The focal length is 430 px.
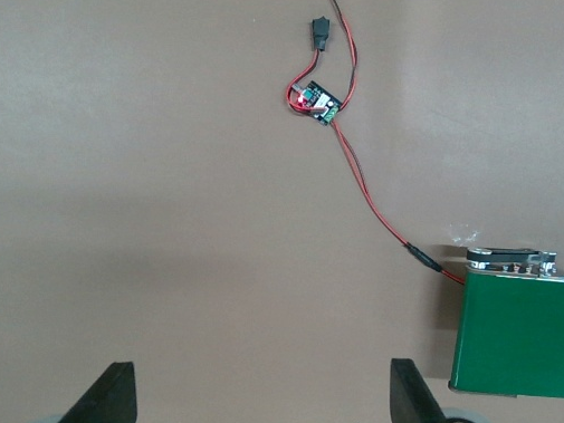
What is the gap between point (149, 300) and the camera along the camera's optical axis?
590mm

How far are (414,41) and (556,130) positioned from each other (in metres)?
0.22

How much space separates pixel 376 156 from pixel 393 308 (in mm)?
207

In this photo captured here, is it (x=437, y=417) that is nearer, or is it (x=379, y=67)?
(x=437, y=417)

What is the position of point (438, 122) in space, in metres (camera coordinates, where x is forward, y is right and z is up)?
(0.549, 0.201, 0.115)

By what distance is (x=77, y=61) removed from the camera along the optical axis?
0.55 metres

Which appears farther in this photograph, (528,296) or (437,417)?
(528,296)

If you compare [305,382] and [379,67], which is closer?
[379,67]

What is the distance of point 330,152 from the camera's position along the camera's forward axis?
0.56 m

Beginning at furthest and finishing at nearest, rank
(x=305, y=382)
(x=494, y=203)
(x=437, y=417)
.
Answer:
(x=305, y=382)
(x=494, y=203)
(x=437, y=417)

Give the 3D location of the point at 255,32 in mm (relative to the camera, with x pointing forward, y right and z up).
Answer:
(538, -33, 223)

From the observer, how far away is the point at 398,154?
0.56 meters

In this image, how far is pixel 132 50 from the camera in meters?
0.54

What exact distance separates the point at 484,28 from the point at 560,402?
0.53 meters

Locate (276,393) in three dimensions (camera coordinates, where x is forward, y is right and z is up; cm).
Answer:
(60.7, -0.8, -25.5)

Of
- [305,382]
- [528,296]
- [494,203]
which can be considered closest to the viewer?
[528,296]

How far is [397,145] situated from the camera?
55.5cm

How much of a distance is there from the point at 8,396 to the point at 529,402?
735 mm

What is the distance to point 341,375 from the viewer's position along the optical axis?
0.60m

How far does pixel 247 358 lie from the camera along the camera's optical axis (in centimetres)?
60.0

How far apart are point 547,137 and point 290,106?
1.103ft

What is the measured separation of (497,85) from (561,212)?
0.625 ft

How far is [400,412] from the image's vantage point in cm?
13.6
